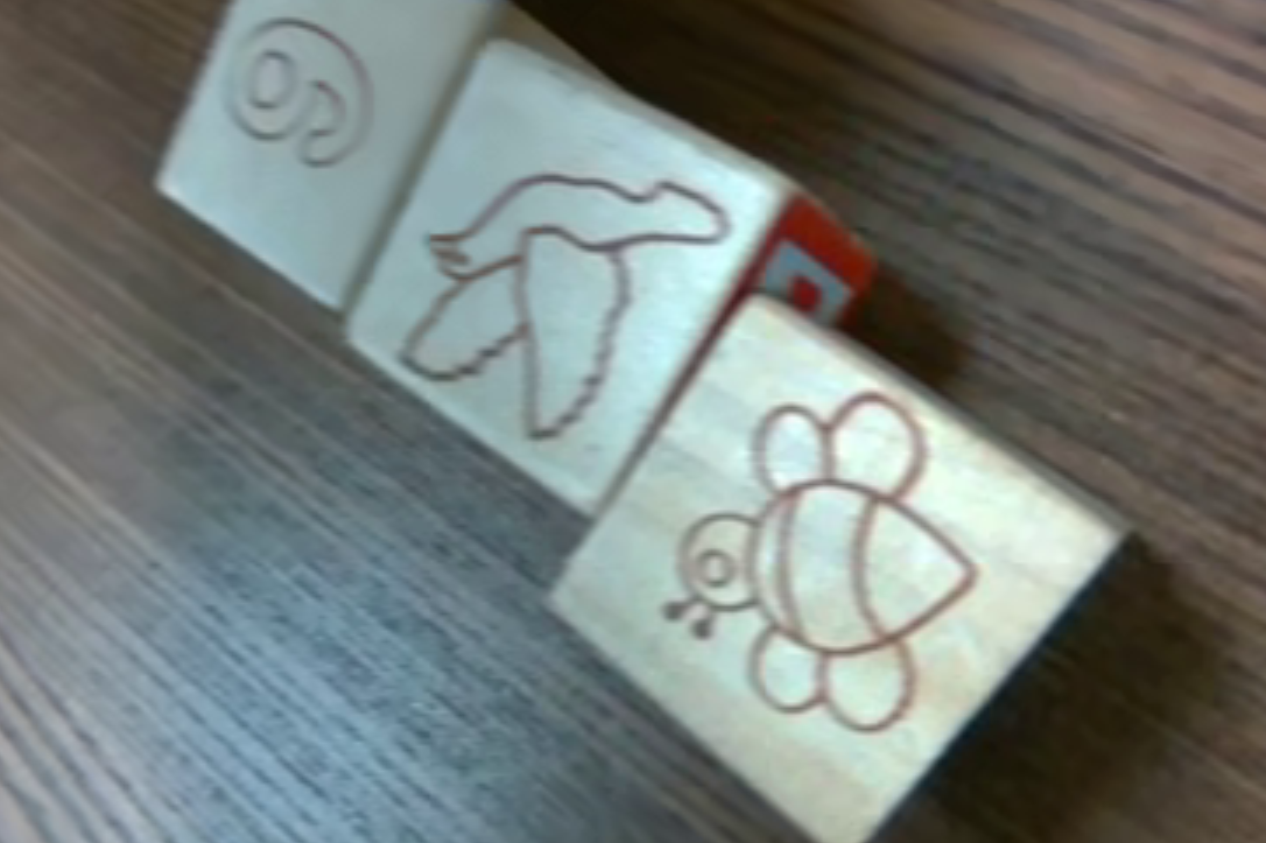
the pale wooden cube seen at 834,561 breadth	2.9 cm
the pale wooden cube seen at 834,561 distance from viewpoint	7.9 cm
